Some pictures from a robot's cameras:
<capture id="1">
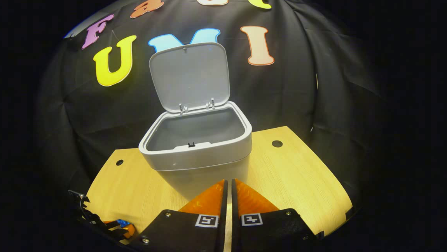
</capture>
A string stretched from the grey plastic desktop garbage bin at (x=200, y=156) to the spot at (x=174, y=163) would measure 4.7 cm.
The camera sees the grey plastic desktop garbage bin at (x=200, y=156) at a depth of 17.2 cm.
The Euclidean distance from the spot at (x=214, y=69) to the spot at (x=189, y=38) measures 37.0 cm.
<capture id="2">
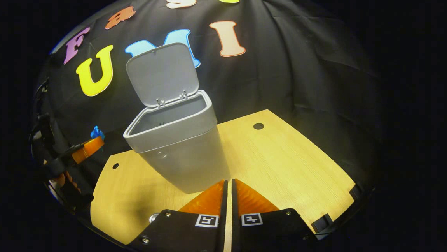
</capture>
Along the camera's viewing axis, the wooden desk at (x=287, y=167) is 36.5 cm out.
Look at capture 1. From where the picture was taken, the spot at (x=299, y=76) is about 61.9 cm away.
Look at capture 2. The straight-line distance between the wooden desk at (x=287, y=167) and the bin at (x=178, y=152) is 35.3 cm.
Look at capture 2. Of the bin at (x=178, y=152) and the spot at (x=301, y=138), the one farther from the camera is the spot at (x=301, y=138).
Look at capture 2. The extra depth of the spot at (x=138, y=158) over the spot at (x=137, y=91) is 21.5 cm.
